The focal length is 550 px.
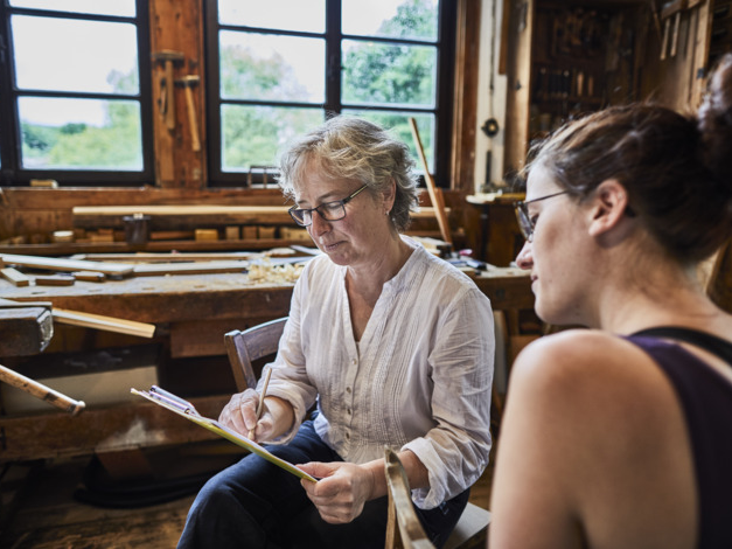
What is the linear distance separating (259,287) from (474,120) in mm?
2747

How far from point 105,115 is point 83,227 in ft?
2.88

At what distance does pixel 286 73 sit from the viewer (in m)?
4.19

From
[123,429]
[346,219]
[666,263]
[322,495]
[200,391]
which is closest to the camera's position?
[666,263]

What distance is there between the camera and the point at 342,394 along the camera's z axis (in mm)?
1659

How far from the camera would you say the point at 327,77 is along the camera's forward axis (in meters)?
4.27

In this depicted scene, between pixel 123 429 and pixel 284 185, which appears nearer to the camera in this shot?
pixel 284 185

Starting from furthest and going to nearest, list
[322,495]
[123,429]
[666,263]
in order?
[123,429] > [322,495] > [666,263]

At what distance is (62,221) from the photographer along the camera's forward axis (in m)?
3.68

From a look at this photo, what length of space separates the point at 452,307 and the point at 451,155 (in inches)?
129

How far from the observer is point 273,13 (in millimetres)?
4090

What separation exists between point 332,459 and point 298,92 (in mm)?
3230

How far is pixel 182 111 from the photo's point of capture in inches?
153

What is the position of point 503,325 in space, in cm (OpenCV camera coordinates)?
(96, 36, 384)

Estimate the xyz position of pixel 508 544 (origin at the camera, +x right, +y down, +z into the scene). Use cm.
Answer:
(17, 33, 66)

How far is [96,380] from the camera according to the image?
2.49 meters

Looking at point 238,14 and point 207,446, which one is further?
point 238,14

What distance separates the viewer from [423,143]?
4.57 metres

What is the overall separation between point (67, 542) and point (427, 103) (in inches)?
150

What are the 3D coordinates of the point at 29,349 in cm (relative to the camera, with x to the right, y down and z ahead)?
(-114, 26, 189)

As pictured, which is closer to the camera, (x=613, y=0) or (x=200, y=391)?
(x=200, y=391)

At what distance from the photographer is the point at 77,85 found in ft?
12.4

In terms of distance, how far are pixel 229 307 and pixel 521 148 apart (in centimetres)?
275
